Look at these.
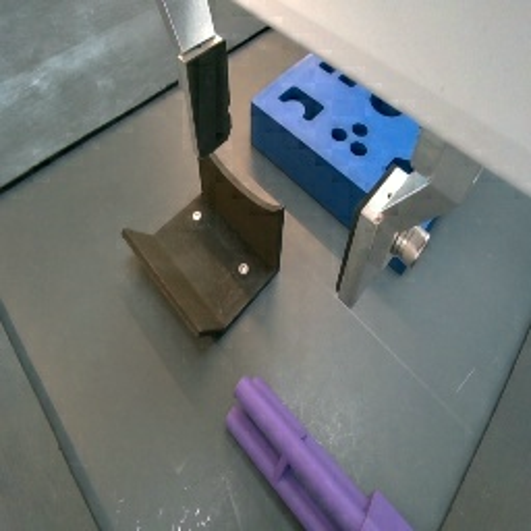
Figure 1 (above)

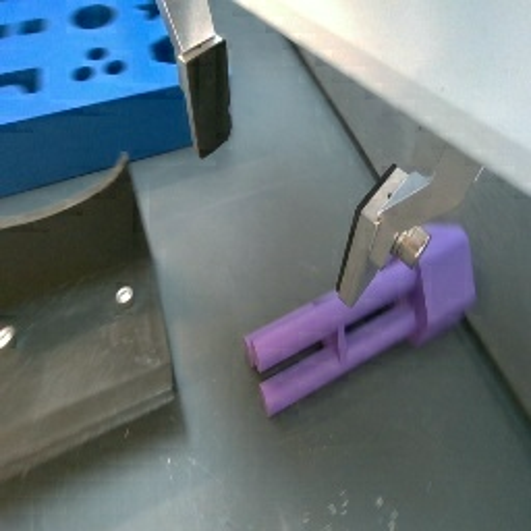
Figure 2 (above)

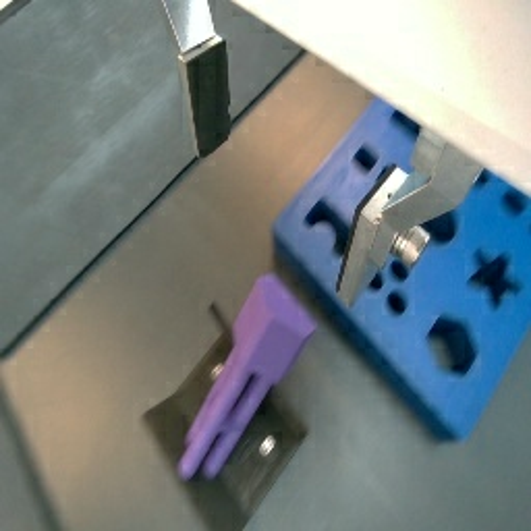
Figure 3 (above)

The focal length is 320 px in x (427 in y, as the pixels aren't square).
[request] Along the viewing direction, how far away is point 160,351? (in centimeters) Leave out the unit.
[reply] 36.5
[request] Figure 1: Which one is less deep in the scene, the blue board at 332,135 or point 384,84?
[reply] point 384,84
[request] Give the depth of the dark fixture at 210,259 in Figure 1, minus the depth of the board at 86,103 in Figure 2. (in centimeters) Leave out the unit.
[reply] 8.2
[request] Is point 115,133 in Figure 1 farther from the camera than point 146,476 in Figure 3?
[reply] yes
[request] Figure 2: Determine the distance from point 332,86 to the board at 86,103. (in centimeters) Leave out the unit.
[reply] 24.5
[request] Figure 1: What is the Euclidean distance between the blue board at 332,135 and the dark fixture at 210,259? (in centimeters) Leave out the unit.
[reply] 17.9
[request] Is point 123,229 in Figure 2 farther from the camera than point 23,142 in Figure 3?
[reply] no
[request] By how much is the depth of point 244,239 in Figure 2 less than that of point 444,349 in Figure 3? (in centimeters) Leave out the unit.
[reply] 6.7
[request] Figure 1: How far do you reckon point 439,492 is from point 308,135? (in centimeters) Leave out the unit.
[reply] 28.3
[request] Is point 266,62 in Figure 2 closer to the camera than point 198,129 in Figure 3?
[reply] no
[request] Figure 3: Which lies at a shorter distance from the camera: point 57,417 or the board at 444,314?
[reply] board at 444,314
